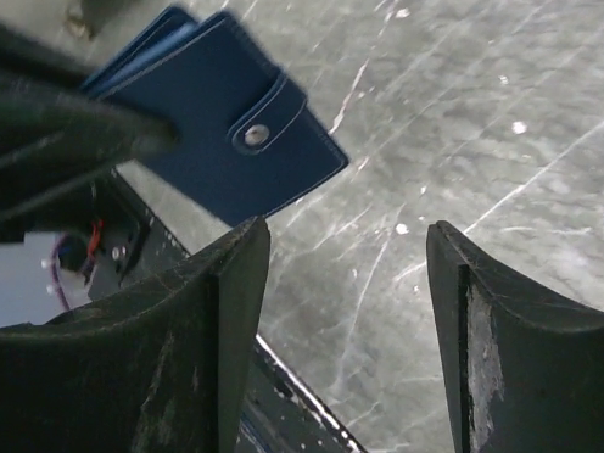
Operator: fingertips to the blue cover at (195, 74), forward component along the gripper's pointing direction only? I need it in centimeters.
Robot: 7.0 cm
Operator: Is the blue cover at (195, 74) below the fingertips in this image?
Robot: no
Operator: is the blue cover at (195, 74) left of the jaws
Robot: yes
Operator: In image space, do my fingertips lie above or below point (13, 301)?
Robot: above
